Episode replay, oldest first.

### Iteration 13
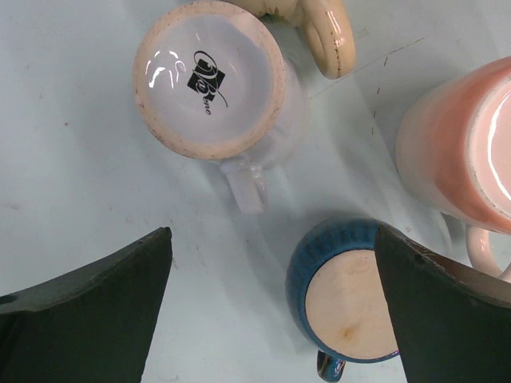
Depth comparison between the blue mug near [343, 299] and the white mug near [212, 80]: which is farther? blue mug
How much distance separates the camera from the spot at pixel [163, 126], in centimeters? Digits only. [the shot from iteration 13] 15.0

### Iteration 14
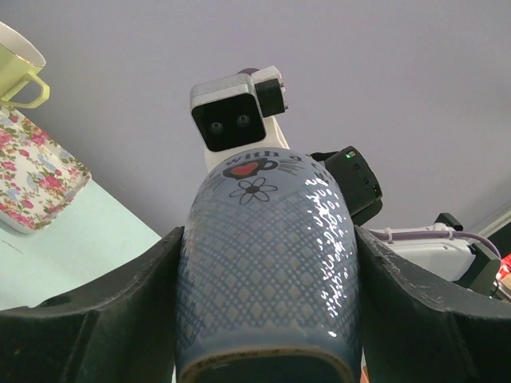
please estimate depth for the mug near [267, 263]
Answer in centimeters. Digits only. 8.9
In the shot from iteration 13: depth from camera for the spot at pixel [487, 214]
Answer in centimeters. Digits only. 14.5
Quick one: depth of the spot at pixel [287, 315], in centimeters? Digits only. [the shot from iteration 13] 25.2
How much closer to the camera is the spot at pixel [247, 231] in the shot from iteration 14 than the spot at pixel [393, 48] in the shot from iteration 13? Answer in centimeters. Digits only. 12.2
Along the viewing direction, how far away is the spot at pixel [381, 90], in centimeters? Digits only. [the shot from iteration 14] 69.3
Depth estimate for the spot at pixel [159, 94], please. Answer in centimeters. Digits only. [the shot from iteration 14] 65.7
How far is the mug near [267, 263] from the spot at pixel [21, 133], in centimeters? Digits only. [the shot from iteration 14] 61.8
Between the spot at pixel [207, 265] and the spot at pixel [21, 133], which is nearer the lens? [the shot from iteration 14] spot at pixel [207, 265]
